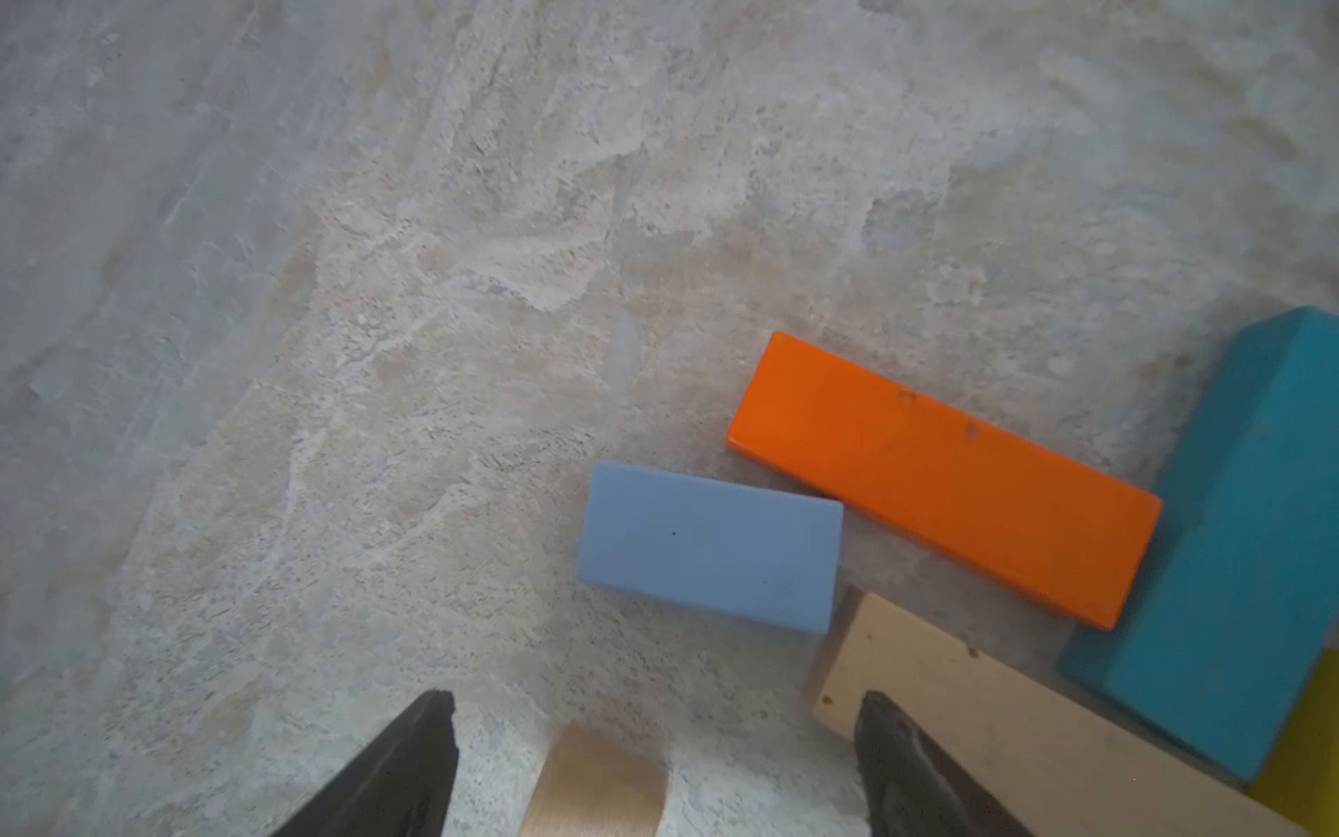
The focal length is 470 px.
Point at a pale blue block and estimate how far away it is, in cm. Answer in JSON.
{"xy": [727, 547], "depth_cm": 11.4}
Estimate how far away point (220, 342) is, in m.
0.163
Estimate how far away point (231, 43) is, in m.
0.183
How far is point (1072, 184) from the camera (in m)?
0.128
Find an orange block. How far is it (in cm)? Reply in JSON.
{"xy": [1034, 518], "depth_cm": 10.6}
